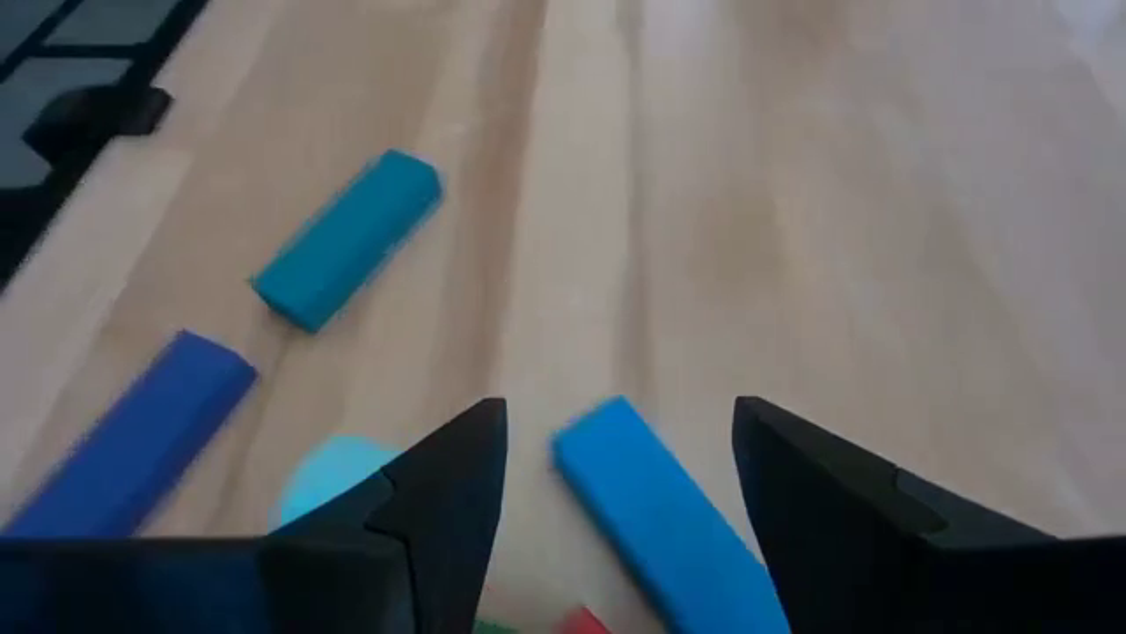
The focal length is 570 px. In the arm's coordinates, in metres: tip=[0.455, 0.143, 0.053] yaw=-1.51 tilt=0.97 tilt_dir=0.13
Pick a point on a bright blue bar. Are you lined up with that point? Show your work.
Bright blue bar: at (660, 511)
Where the gripper would land, going straight down: (623, 485)
Gap right in the picture ≈ 0.009 m
Gap up in the picture ≈ -0.007 m
Picture right, in the arm's axes = (cos(yaw), sin(yaw)) = (cos(-1.51), sin(-1.51)) = (0.061, -0.998)
Picture up, in the arm's axes = (-sin(yaw), cos(yaw)) = (0.998, 0.061)
Move = gap right * picture right + gap up * picture up = 0.009 * (0.061, -0.998) + (-0.007) * (0.998, 0.061) = (-0.006, -0.009) m
Goal = tip + move = (0.455, 0.143) + (-0.006, -0.009) = (0.449, 0.134) m
Length of the move = sqrt((-0.006)^2 + (-0.009)^2) = 0.011 m
Lined up (within 0.02 m)? 0.011 < 0.02, so yes
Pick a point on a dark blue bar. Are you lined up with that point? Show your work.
Dark blue bar: at (150, 432)
Where the gripper would land, going straight down: (623, 485)
Gap right in the picture ≈ -0.130 m
Gap up in the picture ≈ 0.017 m
Picture right, in the arm's axes = (cos(yaw), sin(yaw)) = (cos(-1.51), sin(-1.51)) = (0.061, -0.998)
Picture up, in the arm's axes = (-sin(yaw), cos(yaw)) = (0.998, 0.061)
Move = gap right * picture right + gap up * picture up = -0.130 * (0.061, -0.998) + 0.017 * (0.998, 0.061) = (0.009, 0.131) m
Goal = tip + move = (0.455, 0.143) + (0.009, 0.131) = (0.464, 0.274) m
Length of the move = sqrt(0.009^2 + 0.131^2) = 0.131 m
Lined up (within 0.02 m)? 0.131 >= 0.02, so no
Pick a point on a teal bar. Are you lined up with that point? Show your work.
Teal bar: at (343, 238)
Where the gripper would land, going straight down: (623, 485)
Gap right in the picture ≈ -0.089 m
Gap up in the picture ≈ 0.084 m
Picture right, in the arm's axes = (cos(yaw), sin(yaw)) = (cos(-1.51), sin(-1.51)) = (0.061, -0.998)
Picture up, in the arm's axes = (-sin(yaw), cos(yaw)) = (0.998, 0.061)
Move = gap right * picture right + gap up * picture up = -0.089 * (0.061, -0.998) + 0.084 * (0.998, 0.061) = (0.078, 0.094) m
Goal = tip + move = (0.455, 0.143) + (0.078, 0.094) = (0.533, 0.237) m
Length of the move = sqrt(0.078^2 + 0.094^2) = 0.122 m
Lined up (within 0.02 m)? 0.122 >= 0.02, so no
